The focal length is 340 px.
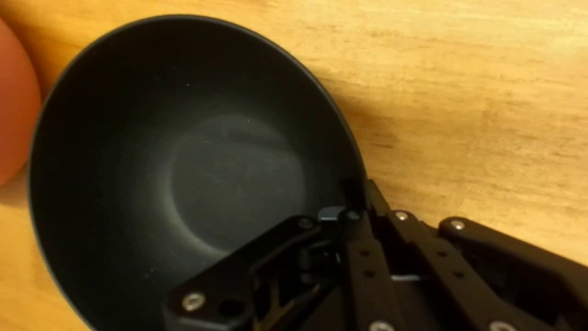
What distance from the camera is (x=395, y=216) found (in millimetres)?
128

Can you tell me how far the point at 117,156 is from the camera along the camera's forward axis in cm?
20.2

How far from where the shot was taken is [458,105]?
19.3 centimetres

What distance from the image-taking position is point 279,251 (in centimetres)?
10.5

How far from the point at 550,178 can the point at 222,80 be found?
19.2cm

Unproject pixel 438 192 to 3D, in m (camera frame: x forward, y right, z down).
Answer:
(0.207, 0.088, 0.016)

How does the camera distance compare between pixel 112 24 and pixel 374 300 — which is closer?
pixel 374 300

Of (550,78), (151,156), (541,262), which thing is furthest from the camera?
(151,156)

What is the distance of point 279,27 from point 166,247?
0.16 meters

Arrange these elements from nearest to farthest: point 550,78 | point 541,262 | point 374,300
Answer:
point 374,300
point 541,262
point 550,78

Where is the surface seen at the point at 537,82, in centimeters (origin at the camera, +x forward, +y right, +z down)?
(18.2, 13.0, -4.6)

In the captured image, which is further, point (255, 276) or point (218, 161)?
point (218, 161)

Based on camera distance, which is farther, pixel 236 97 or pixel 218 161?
pixel 218 161

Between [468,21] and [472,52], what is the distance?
1.6cm

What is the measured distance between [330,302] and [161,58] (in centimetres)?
14.2

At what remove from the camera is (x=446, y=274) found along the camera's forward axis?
8.8 centimetres

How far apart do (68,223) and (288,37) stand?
0.17 meters

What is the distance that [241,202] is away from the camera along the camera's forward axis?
0.22 m

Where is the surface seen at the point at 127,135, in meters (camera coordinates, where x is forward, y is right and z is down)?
(0.201, -0.100, -0.019)

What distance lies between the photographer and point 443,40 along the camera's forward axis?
0.19 m

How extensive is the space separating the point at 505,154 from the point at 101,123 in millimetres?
229

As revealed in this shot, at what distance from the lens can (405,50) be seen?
19.4 centimetres

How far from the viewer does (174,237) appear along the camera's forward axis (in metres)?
0.22
